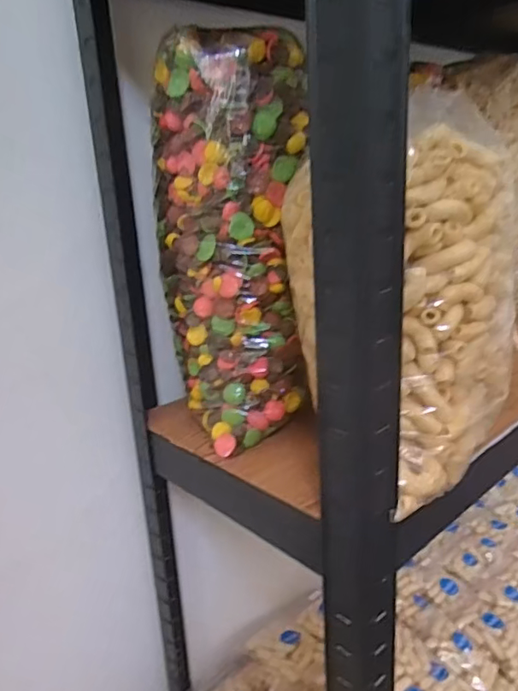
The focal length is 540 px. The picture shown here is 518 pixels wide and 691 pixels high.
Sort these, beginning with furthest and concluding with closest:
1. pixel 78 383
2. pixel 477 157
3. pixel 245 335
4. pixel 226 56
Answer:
pixel 78 383 → pixel 245 335 → pixel 226 56 → pixel 477 157

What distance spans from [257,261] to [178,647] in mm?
483

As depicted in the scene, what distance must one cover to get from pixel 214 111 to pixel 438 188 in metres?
0.19

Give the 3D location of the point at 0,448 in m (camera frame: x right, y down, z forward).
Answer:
(-0.247, 0.098, 0.518)

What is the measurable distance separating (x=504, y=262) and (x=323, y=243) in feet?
0.50

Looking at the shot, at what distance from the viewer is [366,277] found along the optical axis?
32.0 centimetres

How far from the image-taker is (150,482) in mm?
561

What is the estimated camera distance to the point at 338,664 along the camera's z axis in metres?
0.40

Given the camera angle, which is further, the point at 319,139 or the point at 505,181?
the point at 505,181

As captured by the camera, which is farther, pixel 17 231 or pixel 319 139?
pixel 17 231

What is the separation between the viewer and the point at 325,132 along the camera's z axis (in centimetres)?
29.8

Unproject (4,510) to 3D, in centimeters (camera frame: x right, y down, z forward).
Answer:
(-25.1, 16.2, 53.6)

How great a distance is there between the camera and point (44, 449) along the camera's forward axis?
55.2 centimetres

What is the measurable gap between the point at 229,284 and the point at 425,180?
0.622ft

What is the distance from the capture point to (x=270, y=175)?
1.489 feet

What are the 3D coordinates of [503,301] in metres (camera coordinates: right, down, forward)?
(0.174, -0.031, 0.387)

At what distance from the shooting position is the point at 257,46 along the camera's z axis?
1.383 feet

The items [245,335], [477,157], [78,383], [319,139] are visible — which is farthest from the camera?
[78,383]

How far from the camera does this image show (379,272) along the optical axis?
12.56 inches

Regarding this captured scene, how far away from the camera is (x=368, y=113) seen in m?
0.29

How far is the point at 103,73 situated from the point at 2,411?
31.4 cm

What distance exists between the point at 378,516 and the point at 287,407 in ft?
0.50

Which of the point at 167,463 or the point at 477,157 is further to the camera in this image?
the point at 167,463
